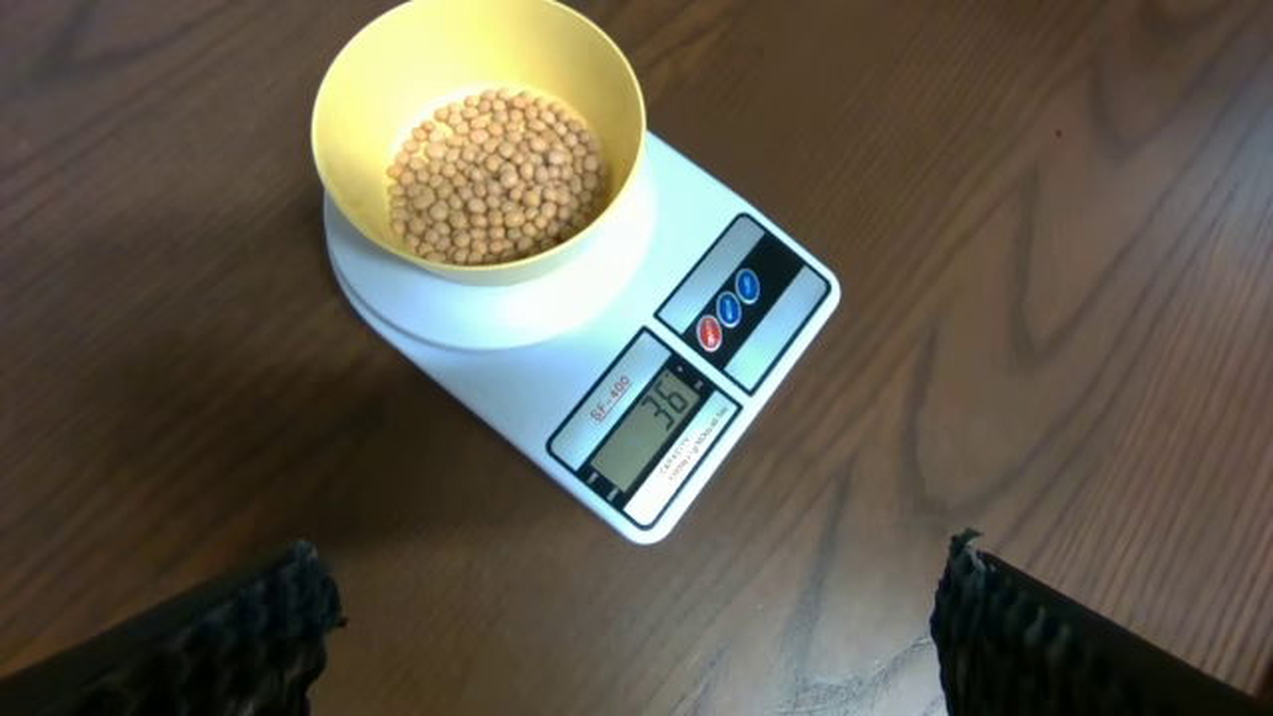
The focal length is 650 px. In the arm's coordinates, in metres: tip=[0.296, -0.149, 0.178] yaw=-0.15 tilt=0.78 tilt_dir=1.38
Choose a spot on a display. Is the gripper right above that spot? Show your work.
Display: pixel (665, 406)
Going straight down, the gripper lands at: (617, 581)
Gap right in the image ≈ 0.019 m
Gap up in the image ≈ 0.071 m
Image right, in the arm's axes = (cos(yaw), sin(yaw)) = (cos(-0.15), sin(-0.15)) = (0.989, -0.149)
Image up, in the arm's axes = (-sin(yaw), cos(yaw)) = (0.149, 0.989)
Move = gap right * image right + gap up * image up = 0.019 * (0.989, -0.149) + 0.071 * (0.149, 0.989) = (0.029, 0.067) m
Goal = tip + move = (0.296, -0.149) + (0.029, 0.067) = (0.325, -0.082) m
Length of the move = sqrt(0.029^2 + 0.067^2) = 0.073 m
Lined up (within 0.02 m)? 0.073 >= 0.02, so no
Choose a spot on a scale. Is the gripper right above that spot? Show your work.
Scale: pixel (621, 358)
Going straight down, the gripper lands at: (617, 581)
Gap right in the image ≈ 0.000 m
Gap up in the image ≈ 0.090 m
Image right, in the arm's axes = (cos(yaw), sin(yaw)) = (cos(-0.15), sin(-0.15)) = (0.989, -0.149)
Image up, in the arm's axes = (-sin(yaw), cos(yaw)) = (0.149, 0.989)
Move = gap right * image right + gap up * image up = 0.000 * (0.989, -0.149) + 0.090 * (0.149, 0.989) = (0.013, 0.089) m
Goal = tip + move = (0.296, -0.149) + (0.013, 0.089) = (0.309, -0.060) m
Length of the move = sqrt(0.013^2 + 0.089^2) = 0.090 m
Lined up (within 0.02 m)? 0.090 >= 0.02, so no
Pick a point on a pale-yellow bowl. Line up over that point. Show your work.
Pale-yellow bowl: pixel (440, 50)
Going straight down, the gripper lands at: (617, 581)
Gap right in the image ≈ -0.078 m
Gap up in the image ≈ 0.204 m
Image right, in the arm's axes = (cos(yaw), sin(yaw)) = (cos(-0.15), sin(-0.15)) = (0.989, -0.149)
Image up, in the arm's axes = (-sin(yaw), cos(yaw)) = (0.149, 0.989)
Move = gap right * image right + gap up * image up = -0.078 * (0.989, -0.149) + 0.204 * (0.149, 0.989) = (-0.047, 0.213) m
Goal = tip + move = (0.296, -0.149) + (-0.047, 0.213) = (0.249, 0.064) m
Length of the move = sqrt((-0.047)^2 + 0.213^2) = 0.218 m
Lined up to begin with (within 0.02 m)? 0.218 >= 0.02, so no
